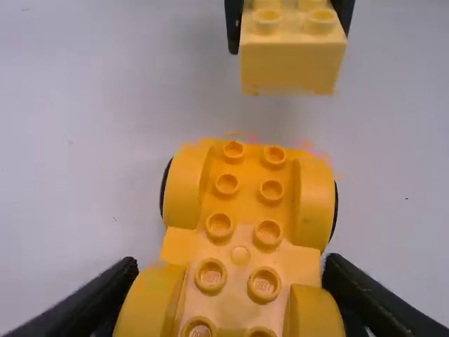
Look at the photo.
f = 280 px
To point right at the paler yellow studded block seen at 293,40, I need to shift 0.019 m to the right and 0.072 m up.
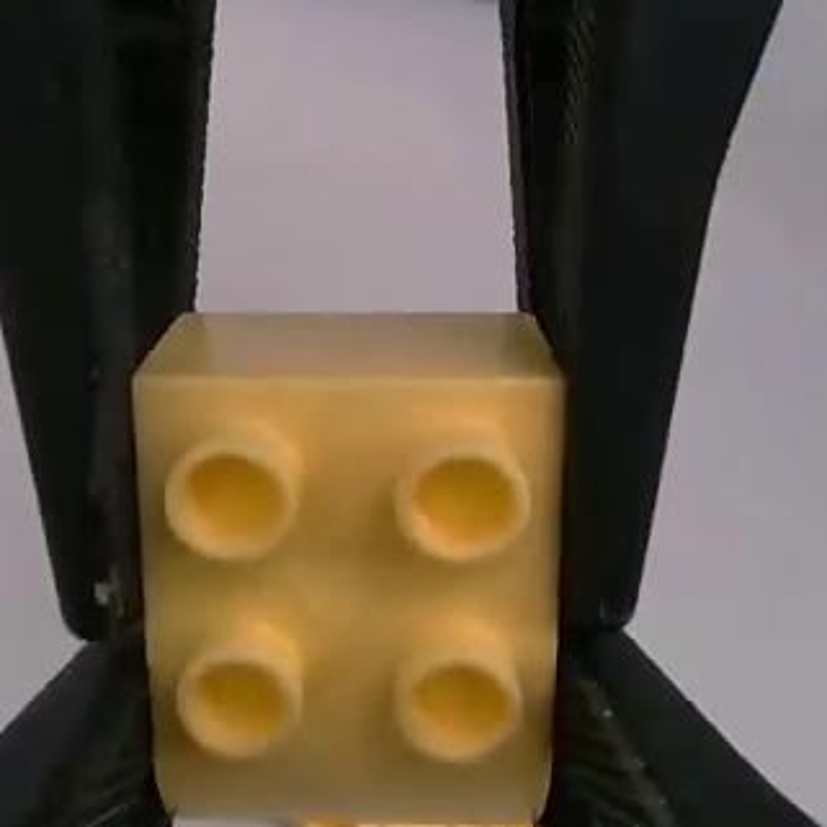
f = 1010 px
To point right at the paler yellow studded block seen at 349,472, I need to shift 0.001 m to the left and 0.029 m up.
